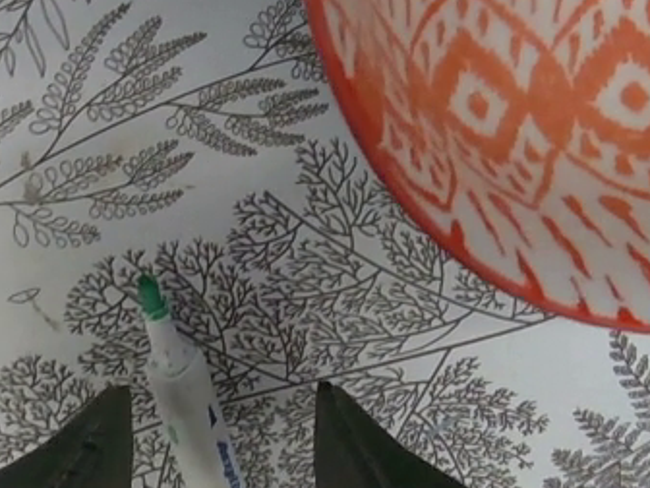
### Scanning the photo from its left edge to its right, does the centre come after or before the red-patterned bowl at (581, 30)?
before

### Which side edge of the image, right or left, would the green cap at (155, 306) reach first if pushed sideways along the shortest route out?
left

### Moving sideways at a steady speed, the red-patterned bowl at (581, 30) would exit the picture quickest by heading which way, left or right?
right

